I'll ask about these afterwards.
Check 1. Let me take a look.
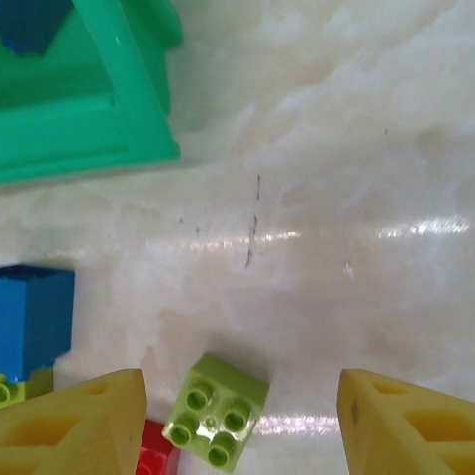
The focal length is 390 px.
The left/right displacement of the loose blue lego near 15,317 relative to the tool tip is 9 centimeters left.
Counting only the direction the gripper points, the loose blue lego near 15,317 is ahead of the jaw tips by 5 centimeters.
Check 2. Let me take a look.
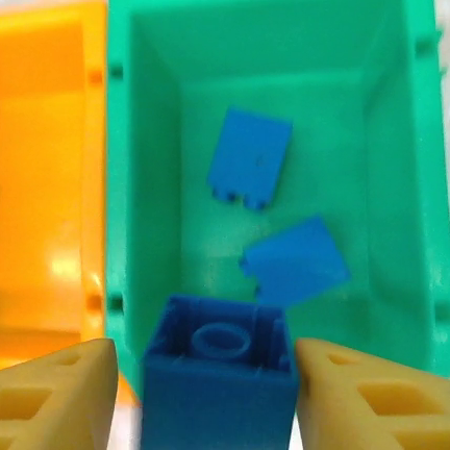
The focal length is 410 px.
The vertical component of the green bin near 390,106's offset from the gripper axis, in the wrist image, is 4 centimeters up.
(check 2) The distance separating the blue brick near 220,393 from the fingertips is 1 centimeter.
